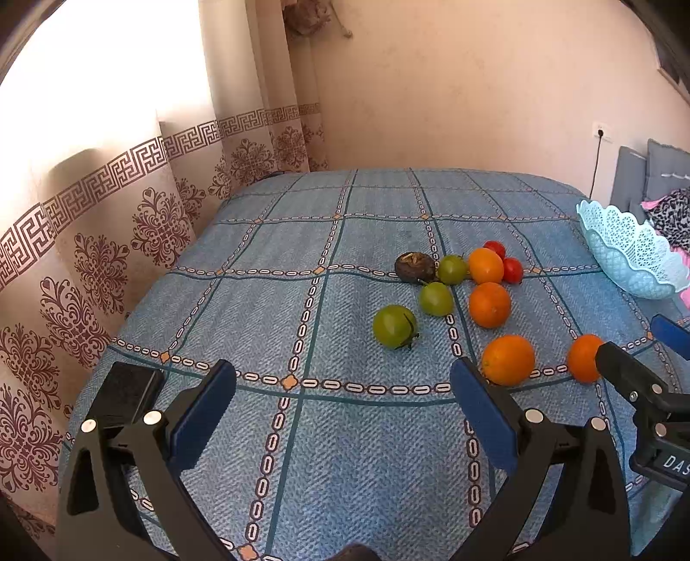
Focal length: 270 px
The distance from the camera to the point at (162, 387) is 176 mm.
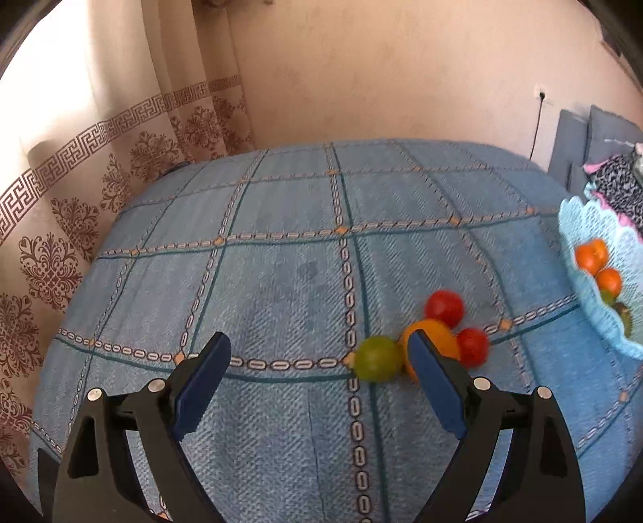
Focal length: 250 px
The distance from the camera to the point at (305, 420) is 127 mm.
